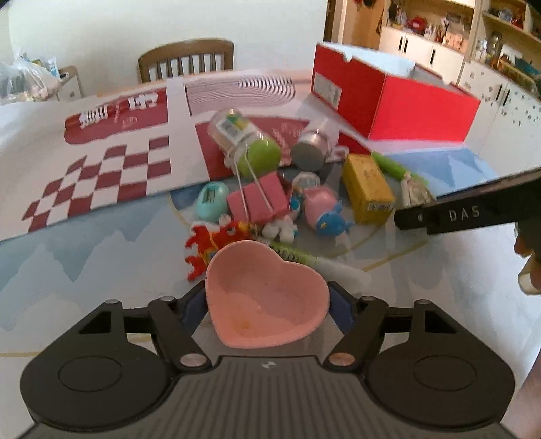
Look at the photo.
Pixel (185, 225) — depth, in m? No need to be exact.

0.22 m

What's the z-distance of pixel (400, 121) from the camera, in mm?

331 mm

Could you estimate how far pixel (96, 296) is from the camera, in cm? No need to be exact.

17 cm

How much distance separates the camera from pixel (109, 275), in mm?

180 mm

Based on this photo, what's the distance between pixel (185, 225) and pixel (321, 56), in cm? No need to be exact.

39 cm

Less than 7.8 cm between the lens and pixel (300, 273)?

No

